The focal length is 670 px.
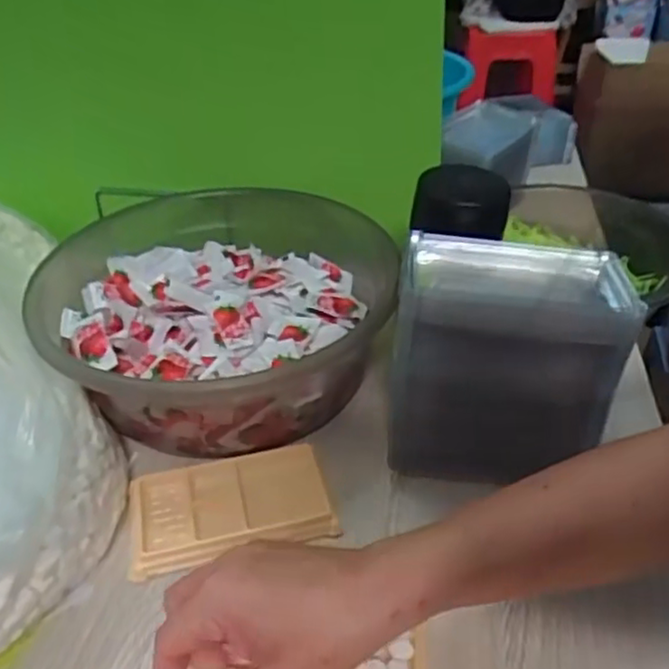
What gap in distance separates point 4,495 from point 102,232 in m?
0.348

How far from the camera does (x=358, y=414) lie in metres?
0.542

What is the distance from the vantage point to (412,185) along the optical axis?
1.910 ft

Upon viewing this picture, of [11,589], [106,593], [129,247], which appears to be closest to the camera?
[11,589]

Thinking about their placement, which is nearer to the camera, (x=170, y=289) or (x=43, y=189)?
(x=170, y=289)

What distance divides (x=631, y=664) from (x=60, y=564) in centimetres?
33.8

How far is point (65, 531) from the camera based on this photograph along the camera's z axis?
1.338 feet

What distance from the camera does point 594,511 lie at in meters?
0.348

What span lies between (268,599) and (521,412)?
0.217 metres

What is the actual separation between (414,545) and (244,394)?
0.156 metres

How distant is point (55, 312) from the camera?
0.539 metres

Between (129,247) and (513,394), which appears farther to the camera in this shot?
(129,247)

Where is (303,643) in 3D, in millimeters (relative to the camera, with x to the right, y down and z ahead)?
(-14, 143, 308)

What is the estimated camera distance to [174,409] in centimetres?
45.1

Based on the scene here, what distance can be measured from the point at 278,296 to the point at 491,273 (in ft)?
0.740

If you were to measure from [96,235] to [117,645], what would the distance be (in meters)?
0.409

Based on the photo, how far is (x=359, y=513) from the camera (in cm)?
47.6

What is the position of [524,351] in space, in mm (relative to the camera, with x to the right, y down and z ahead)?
(118, 10, 414)

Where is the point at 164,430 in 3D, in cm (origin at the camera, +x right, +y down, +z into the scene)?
(-12.1, 6.9, 47.5)

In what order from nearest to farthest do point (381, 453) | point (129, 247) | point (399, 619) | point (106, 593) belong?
point (399, 619), point (106, 593), point (381, 453), point (129, 247)

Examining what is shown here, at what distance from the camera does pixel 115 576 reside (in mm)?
432

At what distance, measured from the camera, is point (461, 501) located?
47.9 cm

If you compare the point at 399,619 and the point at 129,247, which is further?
the point at 129,247
